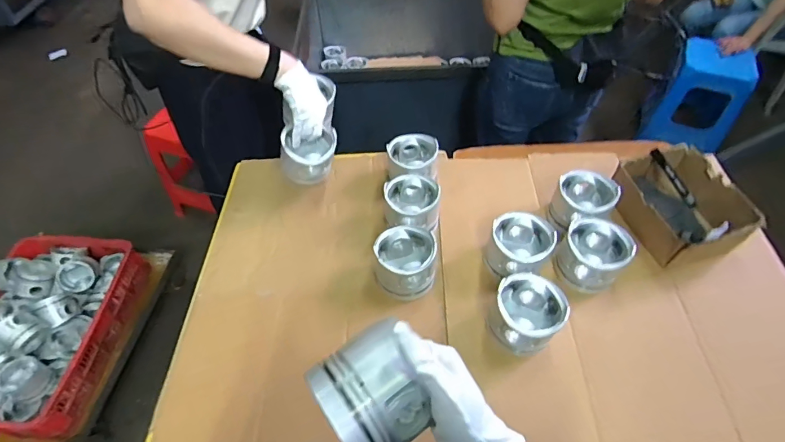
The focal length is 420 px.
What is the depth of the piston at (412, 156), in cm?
87.5
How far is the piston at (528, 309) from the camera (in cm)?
64.3
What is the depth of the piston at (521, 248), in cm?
72.1
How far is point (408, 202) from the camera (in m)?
0.77
